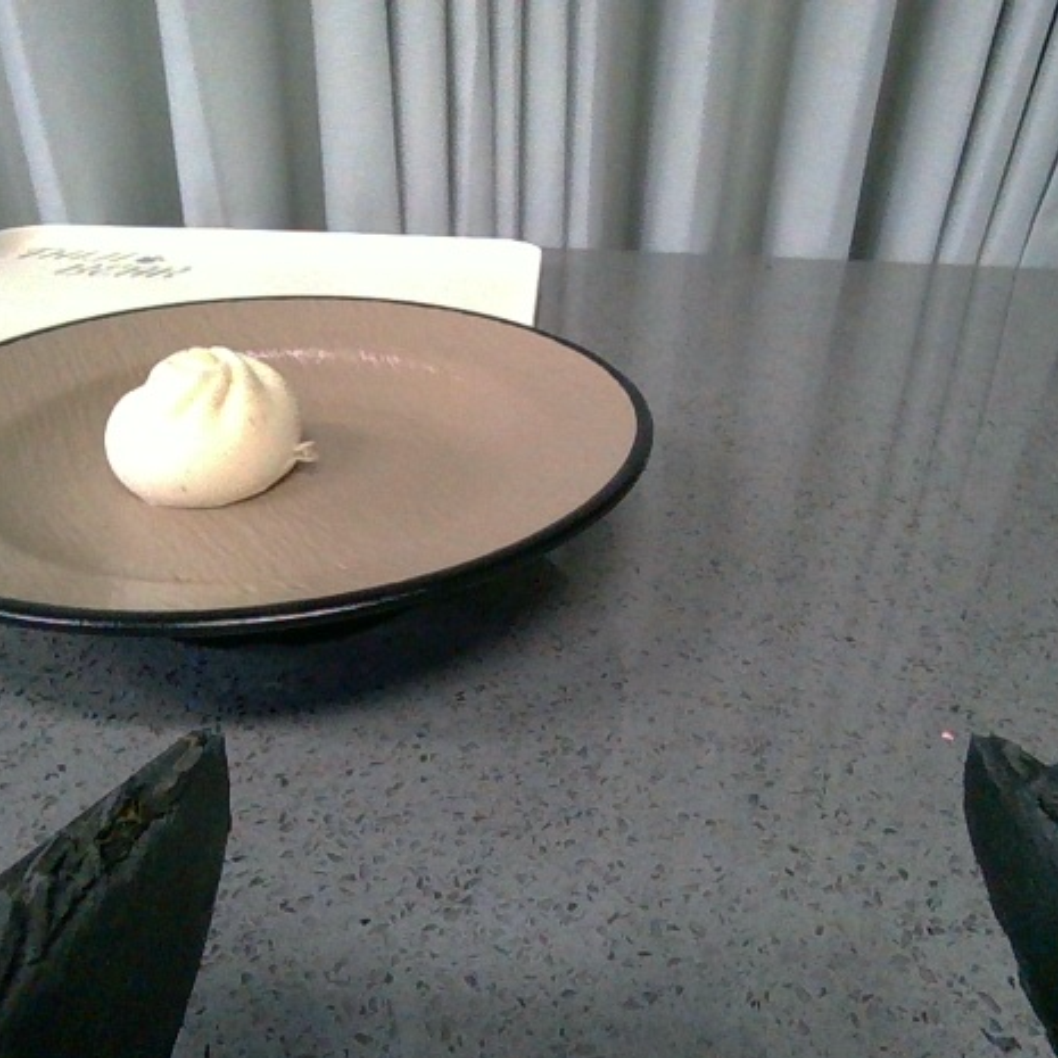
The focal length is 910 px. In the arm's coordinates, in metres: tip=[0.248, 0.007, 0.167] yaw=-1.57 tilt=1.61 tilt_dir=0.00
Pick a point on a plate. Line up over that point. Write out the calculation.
Plate: at (481, 437)
Going straight down, the gripper lands: below the picture
Gap right in the picture: about -0.016 m
Gap up in the picture: about 0.204 m
Picture right, in the arm's axes = (cos(yaw), sin(yaw)) = (cos(-1.57), sin(-1.57)) = (0.001, -1.000)
Picture up, in the arm's axes = (-sin(yaw), cos(yaw)) = (1.000, 0.001)
Move = gap right * picture right + gap up * picture up = -0.016 * (0.001, -1.000) + 0.204 * (1.000, 0.001) = (0.204, 0.016) m
Target = tip + move = (0.248, 0.007) + (0.204, 0.016) = (0.452, 0.023) m
Length of the move = sqrt(0.204^2 + 0.016^2) = 0.205 m
Lined up already (within 0.02 m)? 0.205 >= 0.02, so no
